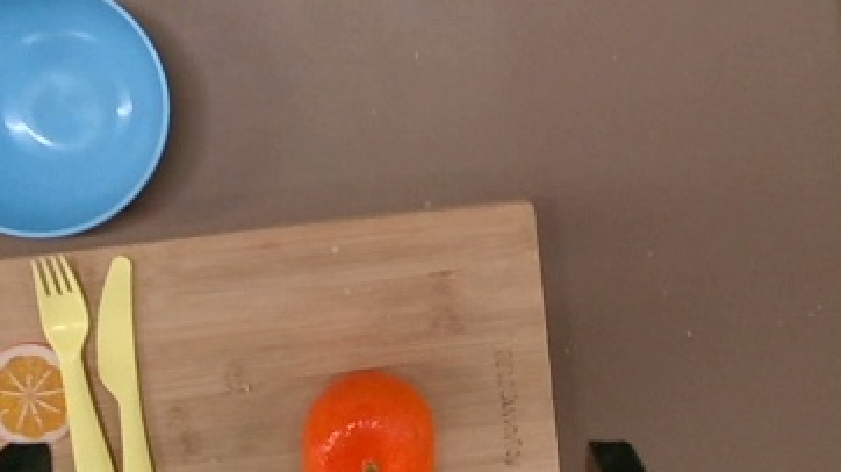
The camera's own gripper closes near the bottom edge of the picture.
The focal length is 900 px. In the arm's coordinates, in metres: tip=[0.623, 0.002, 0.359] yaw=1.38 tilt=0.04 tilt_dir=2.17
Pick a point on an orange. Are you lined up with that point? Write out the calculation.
Orange: pixel (368, 431)
Going straight down, the gripper lands at: (344, 194)
Error right in the image ~ 0.011 m
Error up in the image ~ -0.113 m
Image right, in the arm's axes = (cos(yaw), sin(yaw)) = (cos(1.38), sin(1.38)) = (0.190, 0.982)
Image up, in the arm's axes = (-sin(yaw), cos(yaw)) = (-0.982, 0.190)
Move = error right * image right + error up * image up = 0.011 * (0.190, 0.982) + (-0.113) * (-0.982, 0.190) = (0.113, -0.011) m
Target = tip + move = (0.623, 0.002) + (0.113, -0.011) = (0.736, -0.009) m
Length of the move = sqrt(0.113**2 + (-0.011)**2) = 0.114 m
Lined up (within 0.02 m)? 0.114 >= 0.02, so no
